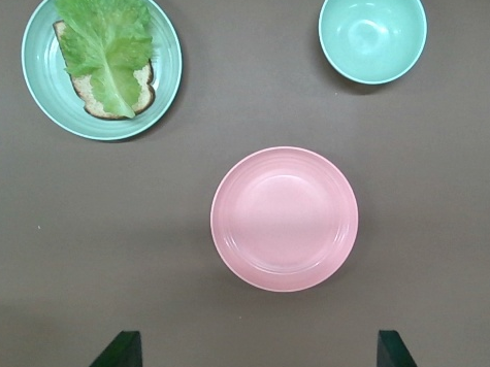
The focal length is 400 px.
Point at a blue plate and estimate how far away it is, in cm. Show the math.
Location: (372, 20)
Edges: (319, 27), (426, 27)
Apparent size = 426 − 319 = 107 px
Actual size ≈ 13.4 cm
Distance from the camera = focal length × actual size / apparent size = 400 × 13.4 / 107 = 50.1 cm
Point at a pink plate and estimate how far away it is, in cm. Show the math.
Location: (284, 207)
Edges: (210, 219), (357, 219)
Apparent size = 357 − 210 = 147 px
Actual size ≈ 19.8 cm
Distance from the camera = focal length × actual size / apparent size = 400 × 19.8 / 147 = 53.9 cm
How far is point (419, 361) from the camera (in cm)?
59.1
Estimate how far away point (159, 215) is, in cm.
55.3
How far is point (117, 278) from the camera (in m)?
0.559
